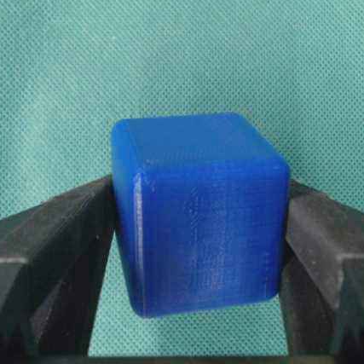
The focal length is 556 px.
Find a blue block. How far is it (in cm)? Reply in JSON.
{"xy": [198, 211], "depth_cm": 12.7}
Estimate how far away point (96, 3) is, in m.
0.19
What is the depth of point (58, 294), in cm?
12.3
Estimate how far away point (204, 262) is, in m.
0.13
